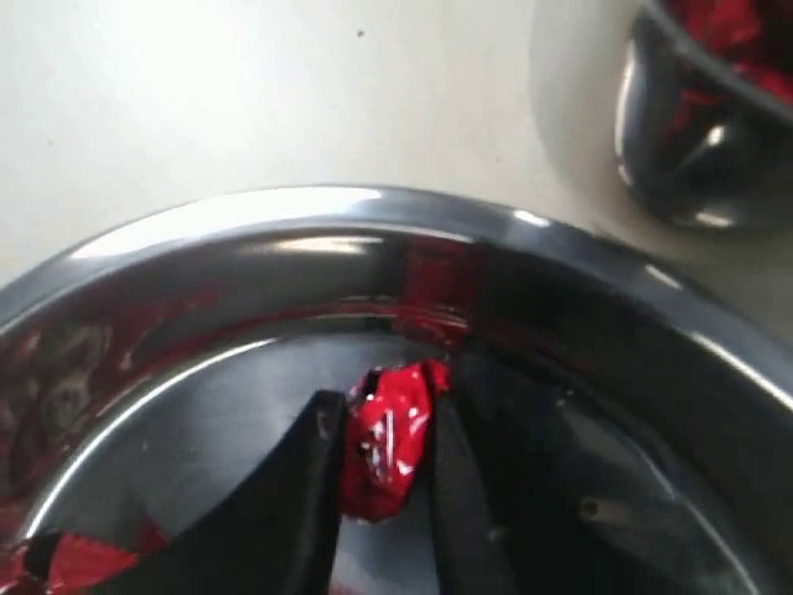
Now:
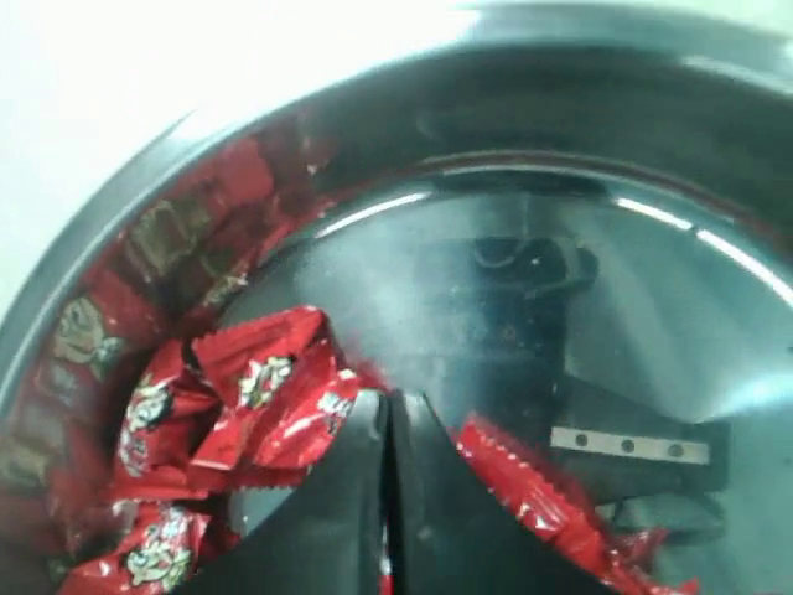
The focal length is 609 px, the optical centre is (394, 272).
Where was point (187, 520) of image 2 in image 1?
out of view
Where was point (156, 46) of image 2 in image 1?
out of view
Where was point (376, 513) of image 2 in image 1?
on the gripper
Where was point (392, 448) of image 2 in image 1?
on the gripper
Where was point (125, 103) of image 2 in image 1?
out of view
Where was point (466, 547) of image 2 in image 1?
on the gripper
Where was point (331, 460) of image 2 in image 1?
on the gripper
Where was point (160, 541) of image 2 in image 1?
out of view
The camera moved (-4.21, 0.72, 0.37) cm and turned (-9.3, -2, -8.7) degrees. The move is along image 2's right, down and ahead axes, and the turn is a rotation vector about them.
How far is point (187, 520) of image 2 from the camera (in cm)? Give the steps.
Match in image 1: out of view, so can't triangulate
Estimated depth: about 14.2 cm
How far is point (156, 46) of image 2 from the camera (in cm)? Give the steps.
Match in image 1: out of view, so can't triangulate
Estimated depth: about 15.7 cm
